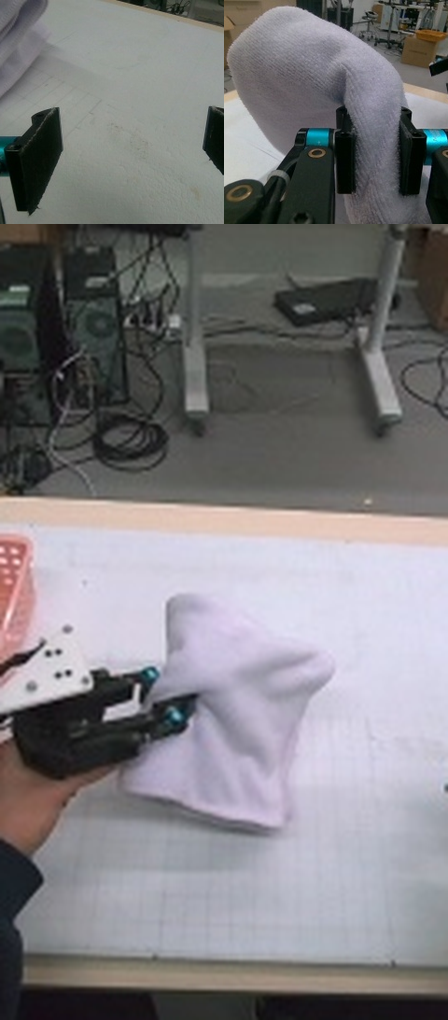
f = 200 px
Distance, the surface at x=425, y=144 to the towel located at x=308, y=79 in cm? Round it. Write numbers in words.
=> Six centimetres.
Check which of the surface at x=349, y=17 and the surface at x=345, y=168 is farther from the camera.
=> The surface at x=349, y=17.
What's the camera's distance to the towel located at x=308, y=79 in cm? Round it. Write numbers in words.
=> Nine centimetres.
